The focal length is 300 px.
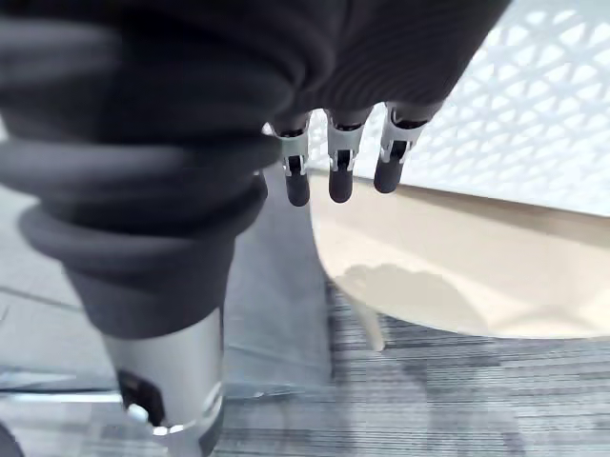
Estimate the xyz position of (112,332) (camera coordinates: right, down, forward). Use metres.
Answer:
(-0.041, 0.021, 0.069)

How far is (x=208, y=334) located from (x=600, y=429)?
29.62 inches

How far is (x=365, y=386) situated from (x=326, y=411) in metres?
0.098

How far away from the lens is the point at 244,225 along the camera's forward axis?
66 millimetres

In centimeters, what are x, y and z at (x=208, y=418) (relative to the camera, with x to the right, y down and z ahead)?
(-2.5, 5.4, 9.3)

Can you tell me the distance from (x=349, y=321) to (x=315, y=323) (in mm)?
93

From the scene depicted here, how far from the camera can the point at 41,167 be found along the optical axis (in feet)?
0.157

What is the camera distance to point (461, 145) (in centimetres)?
19.2

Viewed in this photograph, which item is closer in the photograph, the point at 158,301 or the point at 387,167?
the point at 158,301

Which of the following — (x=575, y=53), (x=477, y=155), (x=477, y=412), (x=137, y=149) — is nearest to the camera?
(x=137, y=149)

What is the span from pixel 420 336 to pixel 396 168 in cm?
61.9

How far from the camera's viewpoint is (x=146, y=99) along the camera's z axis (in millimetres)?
44

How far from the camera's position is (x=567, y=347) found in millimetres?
582

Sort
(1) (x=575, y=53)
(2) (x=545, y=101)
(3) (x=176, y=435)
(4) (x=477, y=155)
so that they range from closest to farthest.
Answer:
(3) (x=176, y=435)
(1) (x=575, y=53)
(2) (x=545, y=101)
(4) (x=477, y=155)

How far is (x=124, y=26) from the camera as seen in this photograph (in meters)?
0.039

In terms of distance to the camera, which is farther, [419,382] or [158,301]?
[419,382]

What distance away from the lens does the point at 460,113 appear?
17.5cm

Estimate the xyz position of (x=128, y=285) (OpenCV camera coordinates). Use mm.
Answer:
(-33, 8, 61)

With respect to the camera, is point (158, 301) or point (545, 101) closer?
point (158, 301)

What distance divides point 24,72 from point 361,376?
2.338 feet

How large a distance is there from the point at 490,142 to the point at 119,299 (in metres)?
0.214

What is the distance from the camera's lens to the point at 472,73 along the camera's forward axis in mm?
155

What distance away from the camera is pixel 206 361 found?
8.3cm
